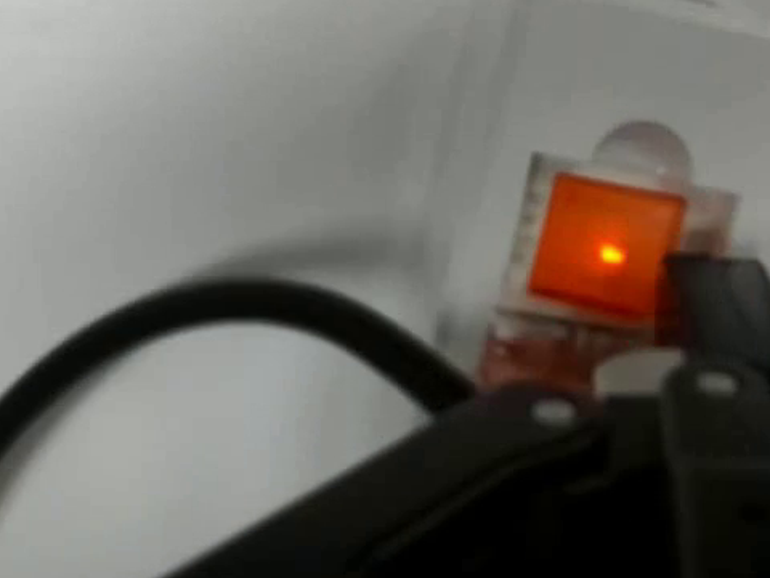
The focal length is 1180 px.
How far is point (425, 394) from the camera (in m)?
0.20
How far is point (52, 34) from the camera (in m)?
0.19
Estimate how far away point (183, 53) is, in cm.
19.8
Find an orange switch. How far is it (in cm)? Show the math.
Pixel: (610, 225)
Edge pixels: (592, 308), (622, 186)
Size in pixels = √((622 − 592)² + (308 − 186)²) = 126 px
Physical size ≈ 2.0 cm
Distance from the camera = focal length × physical size ÷ size in pixels = 1180 × 2.0 ÷ 126 = 18.7 cm
